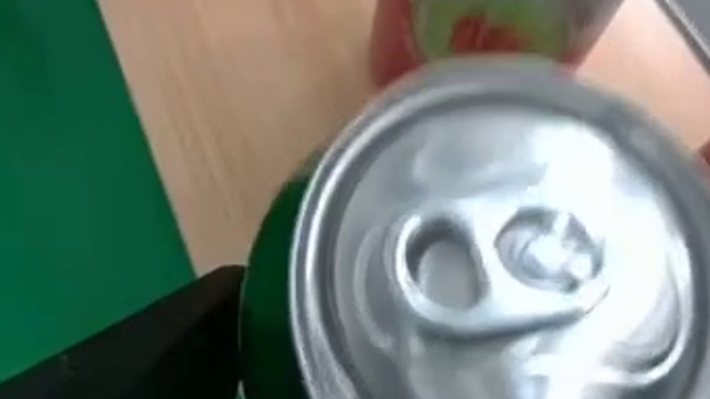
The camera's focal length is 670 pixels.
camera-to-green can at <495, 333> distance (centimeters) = 7
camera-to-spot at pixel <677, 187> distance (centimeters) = 8
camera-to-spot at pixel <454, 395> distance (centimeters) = 7
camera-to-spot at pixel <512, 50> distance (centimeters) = 16
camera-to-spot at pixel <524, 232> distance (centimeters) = 8
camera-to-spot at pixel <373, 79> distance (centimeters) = 22
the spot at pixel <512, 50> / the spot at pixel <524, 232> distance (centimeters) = 10
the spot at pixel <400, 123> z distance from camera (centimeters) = 8
